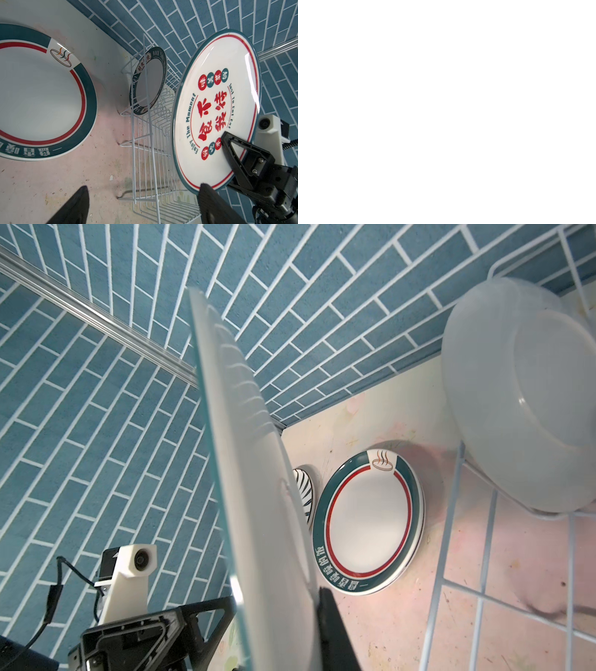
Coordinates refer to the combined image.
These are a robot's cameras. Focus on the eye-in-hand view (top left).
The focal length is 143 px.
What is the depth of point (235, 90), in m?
0.212
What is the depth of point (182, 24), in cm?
50.7
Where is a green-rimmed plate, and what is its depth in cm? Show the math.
Location: (19, 91)
Opposite edges: (20, 25), (20, 160)
Size in the image = 160 - 25 = 135 px
Physical size ≈ 19.1 cm
Depth = focal length * physical size / size in the image = 143 * 19.1 / 135 = 20.2 cm
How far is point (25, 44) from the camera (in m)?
0.235
